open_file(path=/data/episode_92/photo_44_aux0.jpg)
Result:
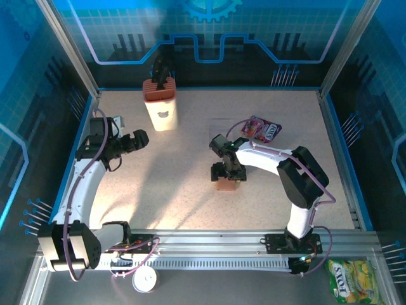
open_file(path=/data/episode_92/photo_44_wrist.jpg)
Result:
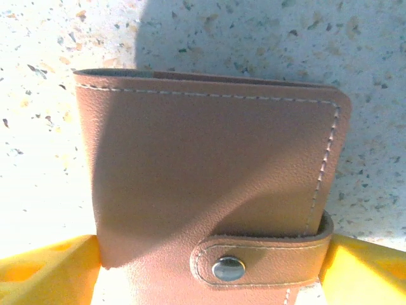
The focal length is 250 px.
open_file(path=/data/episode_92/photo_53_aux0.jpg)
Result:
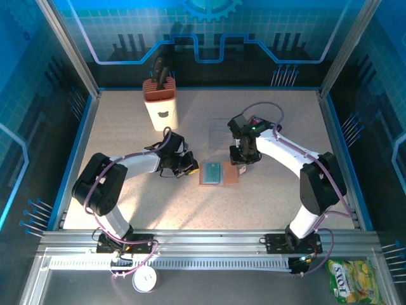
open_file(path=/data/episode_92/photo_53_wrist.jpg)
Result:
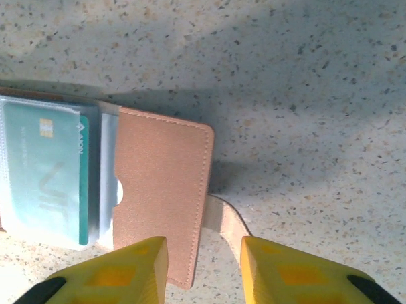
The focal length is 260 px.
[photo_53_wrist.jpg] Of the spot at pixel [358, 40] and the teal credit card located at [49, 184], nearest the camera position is the spot at pixel [358, 40].
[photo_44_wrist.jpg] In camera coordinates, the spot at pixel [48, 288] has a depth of 64 mm.
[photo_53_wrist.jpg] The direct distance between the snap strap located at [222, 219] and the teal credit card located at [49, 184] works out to 111 mm.
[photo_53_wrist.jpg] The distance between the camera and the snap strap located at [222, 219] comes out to 156 mm.
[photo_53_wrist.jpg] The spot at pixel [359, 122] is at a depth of 151 mm.
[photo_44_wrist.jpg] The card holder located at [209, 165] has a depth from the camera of 67 mm.
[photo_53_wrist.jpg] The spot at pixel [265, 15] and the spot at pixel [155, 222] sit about 131 mm from each other.
